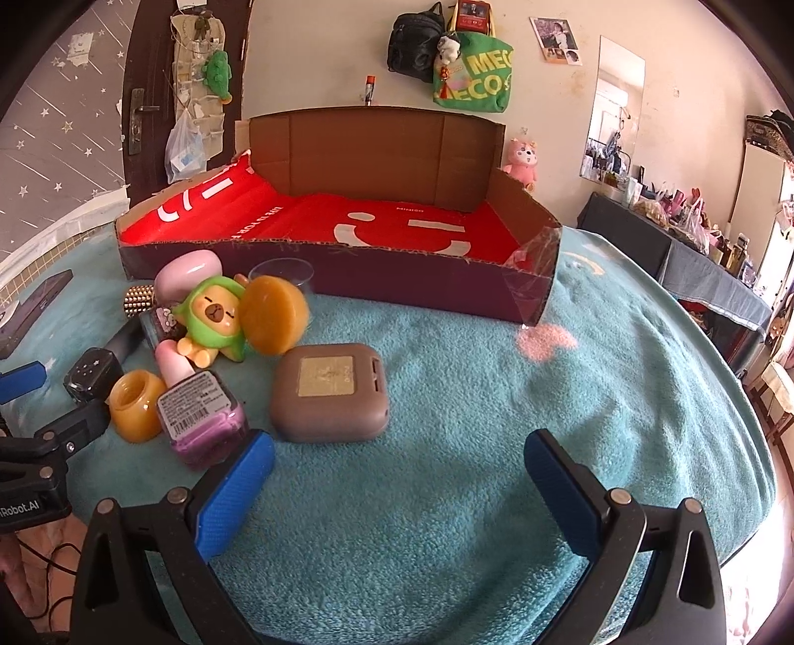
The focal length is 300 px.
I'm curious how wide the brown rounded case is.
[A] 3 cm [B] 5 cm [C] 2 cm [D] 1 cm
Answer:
B
